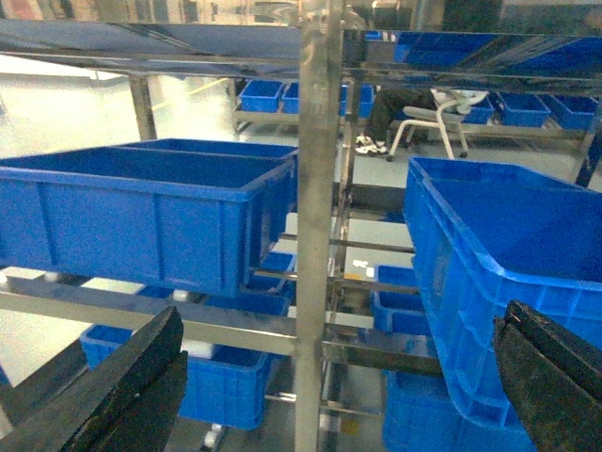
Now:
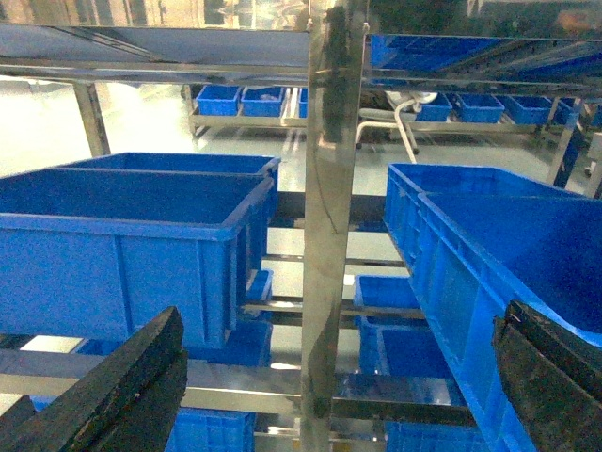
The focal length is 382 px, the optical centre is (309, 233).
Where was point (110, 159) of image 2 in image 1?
[156, 143]
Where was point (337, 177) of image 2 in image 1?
[323, 143]
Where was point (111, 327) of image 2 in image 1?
[146, 271]
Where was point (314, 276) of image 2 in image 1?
[306, 228]
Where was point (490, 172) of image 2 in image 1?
[510, 169]
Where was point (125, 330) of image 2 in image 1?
[157, 275]
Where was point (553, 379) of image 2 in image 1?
on the gripper
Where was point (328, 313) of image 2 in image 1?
[318, 261]
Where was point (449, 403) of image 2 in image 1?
[425, 355]
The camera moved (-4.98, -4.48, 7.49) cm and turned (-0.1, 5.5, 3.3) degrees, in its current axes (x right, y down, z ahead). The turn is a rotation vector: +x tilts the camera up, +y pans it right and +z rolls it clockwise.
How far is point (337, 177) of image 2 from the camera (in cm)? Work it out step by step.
Match in image 1: (323, 143)
Lens distortion: small
Corrected for the turn = (323, 143) rotated by (0.1, -5.5, -3.3) degrees = (281, 143)
Disparity in x = 281 - 337 = -56 px
Pixels from centre = 281 - 309 = -28 px
Depth = (focal length · move right - pixels from centre · move ahead) / disparity = (382 · (-4.98) - (-28) · 7.49) / (-56) = (-1902.36 - (-209.72)) / (-56) = -1692.64 / (-56) = 30.2 cm
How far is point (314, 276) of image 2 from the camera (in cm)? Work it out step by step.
Match in image 1: (306, 228)
Lens distortion: small
Corrected for the turn = (306, 228) rotated by (0.1, -5.5, -3.3) degrees = (269, 229)
Disparity in y = 229 - 276 = -47 px
Pixels from centre = 229 - 233 = -4 px
Depth = (focal length · move down - pixels from centre · move ahead) / disparity = (382 · (-4.48) - (-4) · 7.49) / (-47) = (-1711.36 - (-29.96)) / (-47) = -1681.4 / (-47) = 35.8 cm
